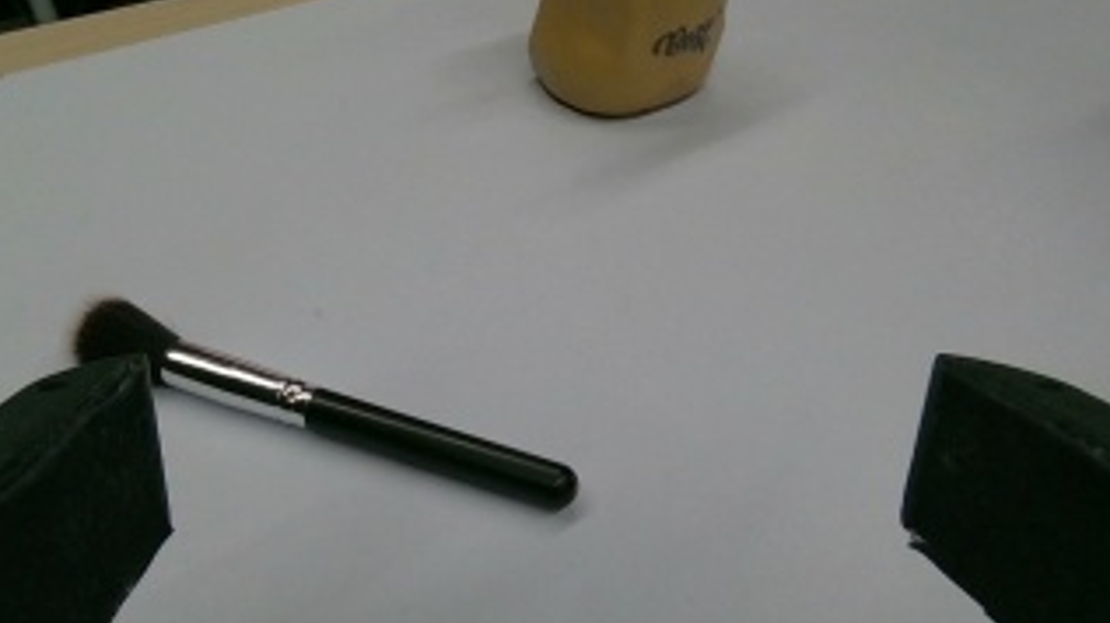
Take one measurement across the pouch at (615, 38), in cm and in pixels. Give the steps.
True span ≈ 8.0 cm
Opposite edges: (530, 38), (719, 38)
Span in pixels = 719 - 530 = 189 px
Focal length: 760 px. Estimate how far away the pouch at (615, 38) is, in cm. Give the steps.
Distance = focal length * true span / span in pixels = 760 * 8.0 / 189 = 32.2 cm
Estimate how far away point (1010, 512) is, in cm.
7.8
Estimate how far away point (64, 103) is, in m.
0.32
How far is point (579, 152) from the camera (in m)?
0.31
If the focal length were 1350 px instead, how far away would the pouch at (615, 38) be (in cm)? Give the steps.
Distance = focal length * true span / span in pixels = 1350 * 8.0 / 189 = 57.1 cm
